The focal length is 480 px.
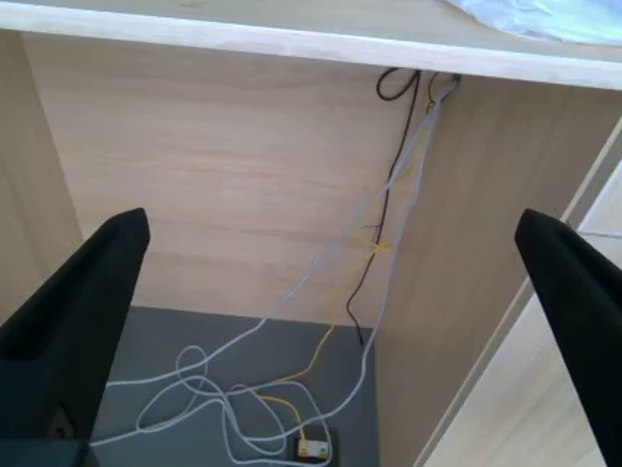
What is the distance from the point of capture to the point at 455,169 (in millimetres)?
761

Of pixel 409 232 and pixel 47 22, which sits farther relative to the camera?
pixel 409 232

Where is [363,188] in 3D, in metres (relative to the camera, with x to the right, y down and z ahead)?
(0.113, -0.096, 1.030)

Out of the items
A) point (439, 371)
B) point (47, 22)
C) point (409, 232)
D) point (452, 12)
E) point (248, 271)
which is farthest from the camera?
point (248, 271)

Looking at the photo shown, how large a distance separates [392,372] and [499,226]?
1.909 feet

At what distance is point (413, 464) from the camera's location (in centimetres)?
84.8

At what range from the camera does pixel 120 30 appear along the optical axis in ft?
1.061

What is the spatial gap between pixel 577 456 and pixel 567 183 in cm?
52.2

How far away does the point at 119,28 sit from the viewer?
0.323 m

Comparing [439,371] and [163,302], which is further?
[163,302]

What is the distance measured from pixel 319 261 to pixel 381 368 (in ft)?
0.986

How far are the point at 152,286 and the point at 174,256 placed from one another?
5.65 inches

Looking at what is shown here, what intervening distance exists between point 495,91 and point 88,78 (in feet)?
2.296

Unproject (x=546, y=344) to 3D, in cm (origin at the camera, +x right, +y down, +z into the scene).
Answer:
(26.4, 12.4, 54.4)

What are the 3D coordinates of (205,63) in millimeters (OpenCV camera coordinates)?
(-186, -302, 861)

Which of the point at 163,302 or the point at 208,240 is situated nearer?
the point at 208,240

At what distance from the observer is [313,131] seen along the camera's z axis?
37.13 inches

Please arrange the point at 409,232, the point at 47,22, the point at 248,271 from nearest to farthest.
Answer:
the point at 47,22 → the point at 409,232 → the point at 248,271

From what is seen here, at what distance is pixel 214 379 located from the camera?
1211 mm

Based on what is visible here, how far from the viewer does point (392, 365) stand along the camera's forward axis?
1073 mm

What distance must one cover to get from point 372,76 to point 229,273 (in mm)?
613

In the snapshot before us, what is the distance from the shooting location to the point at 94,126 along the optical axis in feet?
3.129

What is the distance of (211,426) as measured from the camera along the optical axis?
3.702 ft
